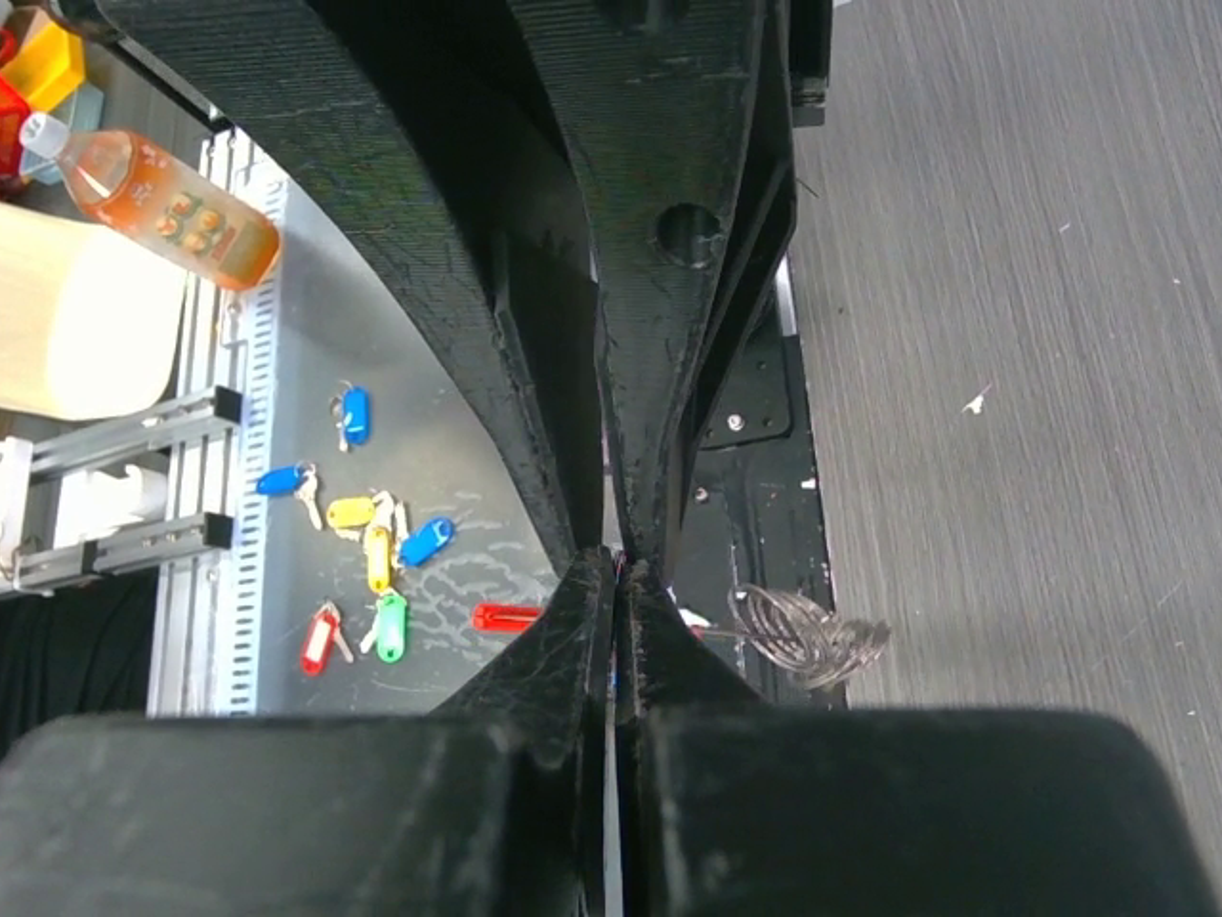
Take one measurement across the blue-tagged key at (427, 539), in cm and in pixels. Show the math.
Actual size ≈ 5.0 cm
Opposite edges: (401, 561), (452, 520)
Size in pixels = √((452 − 401)² + (561 − 520)²) = 65 px
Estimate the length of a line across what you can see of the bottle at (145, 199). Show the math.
Actual size ≈ 7.4 cm
Opposite edges: (126, 235), (171, 154)
Size in pixels = √((171 − 126)² + (235 − 154)²) = 93 px
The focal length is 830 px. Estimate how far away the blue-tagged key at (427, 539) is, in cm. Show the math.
Depth = focal length × actual size ÷ size in pixels = 830 × 5.0 ÷ 65 = 63.8 cm
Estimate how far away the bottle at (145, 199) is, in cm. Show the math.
Depth = focal length × actual size ÷ size in pixels = 830 × 7.4 ÷ 93 = 66.0 cm
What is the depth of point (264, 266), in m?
0.761
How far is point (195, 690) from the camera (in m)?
0.692
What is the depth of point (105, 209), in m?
0.646
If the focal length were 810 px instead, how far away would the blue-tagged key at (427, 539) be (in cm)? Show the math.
Depth = focal length × actual size ÷ size in pixels = 810 × 5.0 ÷ 65 = 62.3 cm
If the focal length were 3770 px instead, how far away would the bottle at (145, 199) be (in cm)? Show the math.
Depth = focal length × actual size ÷ size in pixels = 3770 × 7.4 ÷ 93 = 300.0 cm
